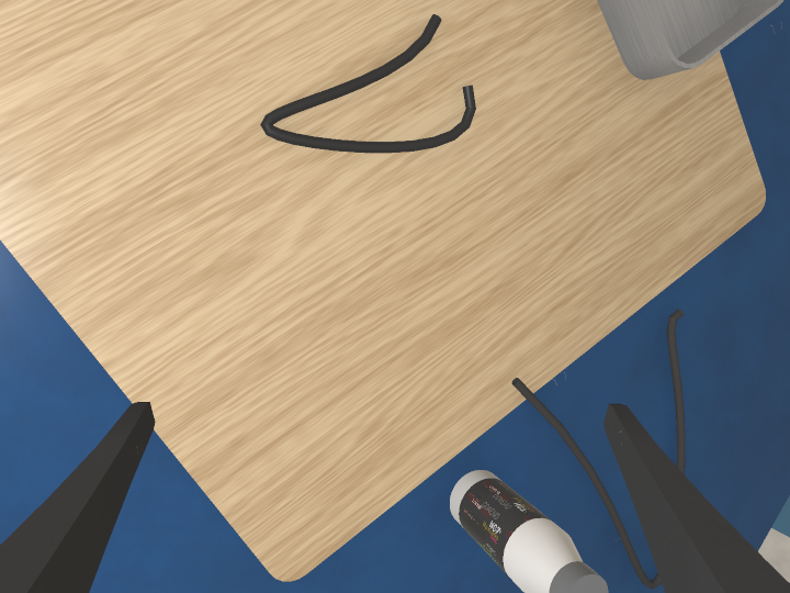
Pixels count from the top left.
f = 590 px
| fingertip move to the bottle @ (x=520, y=537) | right 8.1cm / down 22.9cm / forward 14.1cm |
| forward end effector travel left to the spot at (x=441, y=273) | 26.4cm |
| left or right from the fingertips to the spot at (x=202, y=188) | left |
| camera depth of the spot at (x=202, y=188) | 34.2cm |
| fingers to the spot at (x=235, y=329) forward along the gripper's pointing direction | 20.9cm |
| L/R of the spot at (x=441, y=273) w.r.t. gripper | right |
| the spot at (x=235, y=329) lateral side vs the fingertips | left |
